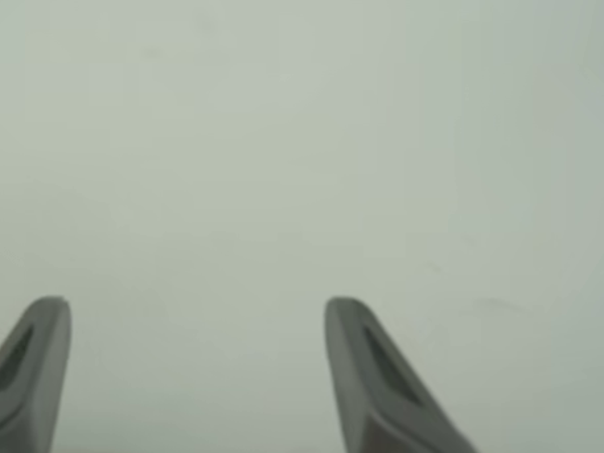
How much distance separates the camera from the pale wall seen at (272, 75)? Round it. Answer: 0.53 metres
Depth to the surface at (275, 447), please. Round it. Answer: 0.59 metres
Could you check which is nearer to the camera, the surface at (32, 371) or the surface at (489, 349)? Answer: The surface at (32, 371)
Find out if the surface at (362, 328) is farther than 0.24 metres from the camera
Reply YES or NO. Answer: NO
